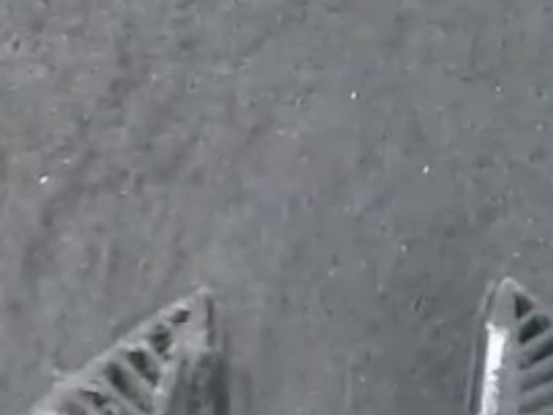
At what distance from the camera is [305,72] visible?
6.78 inches

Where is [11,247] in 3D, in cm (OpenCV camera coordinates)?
(-4.8, 0.7, 17.2)

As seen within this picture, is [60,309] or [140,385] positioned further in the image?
[60,309]

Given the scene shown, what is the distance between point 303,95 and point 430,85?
0.02 metres

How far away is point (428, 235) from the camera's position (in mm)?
162

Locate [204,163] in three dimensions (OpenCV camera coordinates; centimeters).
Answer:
(-1.3, -0.8, 17.1)

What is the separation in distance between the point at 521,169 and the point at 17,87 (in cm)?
9.5

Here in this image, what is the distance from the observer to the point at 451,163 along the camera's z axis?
0.16 metres

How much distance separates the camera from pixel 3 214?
173 millimetres

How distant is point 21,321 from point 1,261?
0.039ft

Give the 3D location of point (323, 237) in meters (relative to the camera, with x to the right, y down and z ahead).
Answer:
(0.008, 0.005, 0.164)

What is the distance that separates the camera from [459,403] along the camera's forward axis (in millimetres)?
154

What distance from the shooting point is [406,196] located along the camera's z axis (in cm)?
16.4

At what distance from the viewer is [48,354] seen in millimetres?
166

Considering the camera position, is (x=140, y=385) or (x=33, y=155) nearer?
(x=140, y=385)

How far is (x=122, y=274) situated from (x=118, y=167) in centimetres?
2.0

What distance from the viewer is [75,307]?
0.549 feet

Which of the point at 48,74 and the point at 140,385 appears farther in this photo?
the point at 48,74

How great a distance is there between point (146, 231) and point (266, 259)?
2.2cm

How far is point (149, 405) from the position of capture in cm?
10.9

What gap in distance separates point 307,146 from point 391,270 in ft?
0.09
